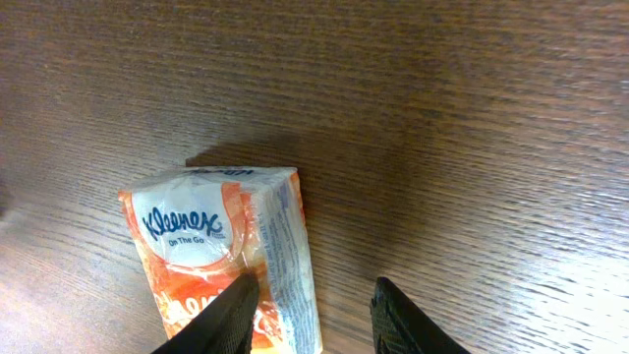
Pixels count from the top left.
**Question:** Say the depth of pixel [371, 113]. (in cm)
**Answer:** I'd estimate 8.6 cm.

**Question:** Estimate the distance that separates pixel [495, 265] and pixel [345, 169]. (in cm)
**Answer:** Just about 4.9 cm.

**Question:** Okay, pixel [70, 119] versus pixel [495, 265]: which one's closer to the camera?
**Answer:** Closer: pixel [495, 265]

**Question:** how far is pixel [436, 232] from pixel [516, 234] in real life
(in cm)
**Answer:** The distance is about 1.9 cm.

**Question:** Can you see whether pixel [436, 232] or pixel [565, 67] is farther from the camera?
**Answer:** Pixel [436, 232] is further away.

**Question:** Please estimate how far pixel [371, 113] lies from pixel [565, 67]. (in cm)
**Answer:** Estimated: 4.3 cm.

